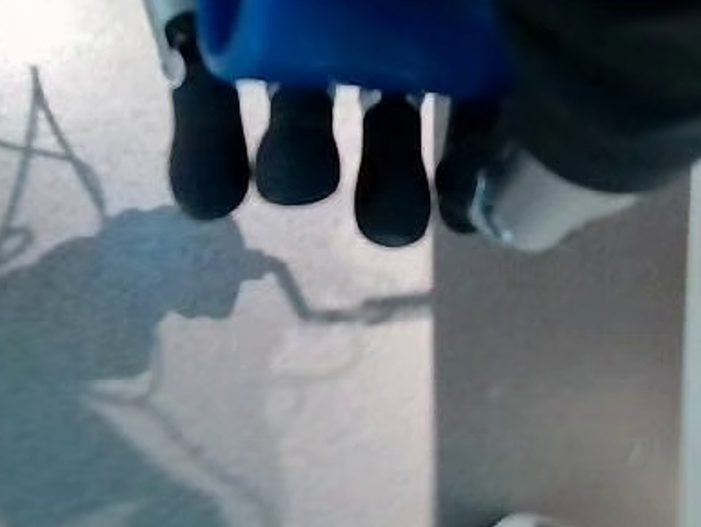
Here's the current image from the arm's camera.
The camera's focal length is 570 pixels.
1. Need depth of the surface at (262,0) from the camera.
approximately 3.1 inches
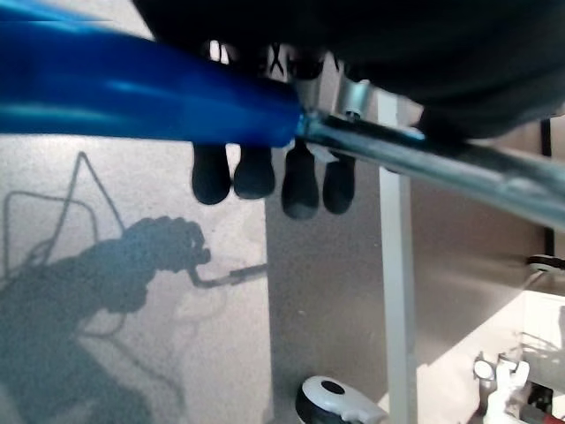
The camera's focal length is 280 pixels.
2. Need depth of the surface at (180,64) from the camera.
approximately 3.0 inches
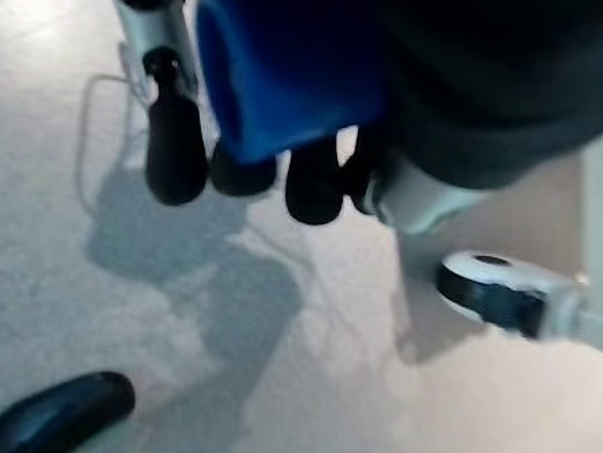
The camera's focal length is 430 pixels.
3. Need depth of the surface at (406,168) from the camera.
approximately 3.9 inches
